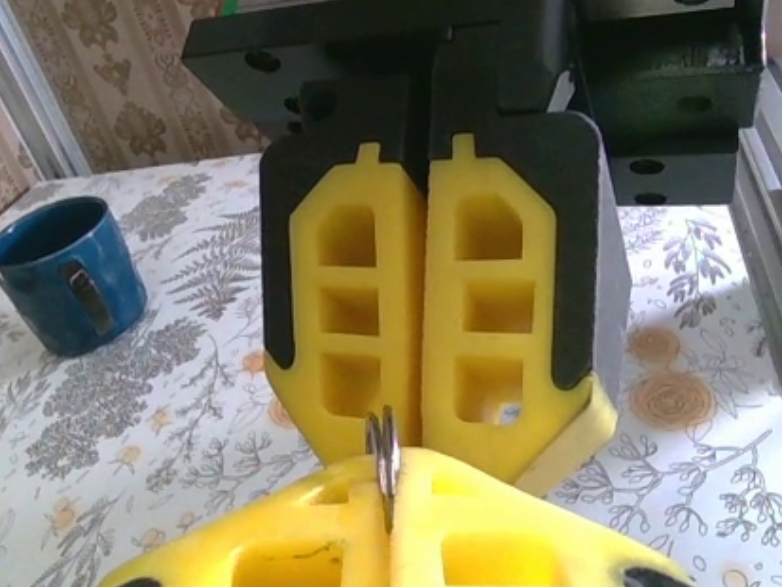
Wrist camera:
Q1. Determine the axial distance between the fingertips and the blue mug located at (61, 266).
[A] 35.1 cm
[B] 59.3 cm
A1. [A] 35.1 cm

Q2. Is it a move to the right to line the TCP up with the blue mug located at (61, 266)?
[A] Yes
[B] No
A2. [B] No

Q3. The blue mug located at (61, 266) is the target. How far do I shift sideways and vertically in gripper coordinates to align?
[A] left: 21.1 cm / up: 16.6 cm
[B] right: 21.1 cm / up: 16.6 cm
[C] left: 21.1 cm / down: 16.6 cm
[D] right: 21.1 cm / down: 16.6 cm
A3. [C] left: 21.1 cm / down: 16.6 cm

